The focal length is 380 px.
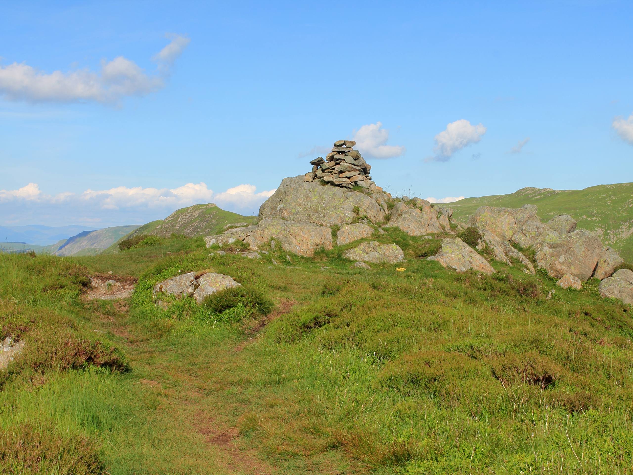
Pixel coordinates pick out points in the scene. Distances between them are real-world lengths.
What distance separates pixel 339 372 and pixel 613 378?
542 cm

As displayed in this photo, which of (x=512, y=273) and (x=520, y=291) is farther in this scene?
(x=512, y=273)

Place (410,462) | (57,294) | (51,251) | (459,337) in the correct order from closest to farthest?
(410,462) → (459,337) → (57,294) → (51,251)

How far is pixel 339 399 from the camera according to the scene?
7117 mm

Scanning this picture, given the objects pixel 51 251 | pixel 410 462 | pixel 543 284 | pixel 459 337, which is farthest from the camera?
pixel 543 284

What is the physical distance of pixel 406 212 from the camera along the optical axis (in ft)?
102

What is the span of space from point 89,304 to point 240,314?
19.7 ft

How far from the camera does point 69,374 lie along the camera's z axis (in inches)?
291

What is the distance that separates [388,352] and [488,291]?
11.4 m

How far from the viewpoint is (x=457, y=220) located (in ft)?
119

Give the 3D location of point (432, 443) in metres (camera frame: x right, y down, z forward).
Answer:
(1.59, 2.84, 5.21)

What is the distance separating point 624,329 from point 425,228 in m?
16.7

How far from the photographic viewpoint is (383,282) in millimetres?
16578

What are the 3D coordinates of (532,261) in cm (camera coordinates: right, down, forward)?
(1530, 167, 2677)

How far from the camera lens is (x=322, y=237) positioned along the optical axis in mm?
26938

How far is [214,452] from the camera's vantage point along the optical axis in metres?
5.83

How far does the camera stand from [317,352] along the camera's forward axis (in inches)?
380

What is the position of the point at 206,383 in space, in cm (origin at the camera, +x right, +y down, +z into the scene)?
(-252, 334, 866)

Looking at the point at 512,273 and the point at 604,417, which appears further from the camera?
the point at 512,273

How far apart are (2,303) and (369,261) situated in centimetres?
1908

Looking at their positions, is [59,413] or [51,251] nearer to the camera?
[59,413]

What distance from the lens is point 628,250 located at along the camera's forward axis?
251ft

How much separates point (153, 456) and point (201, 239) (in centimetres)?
2229
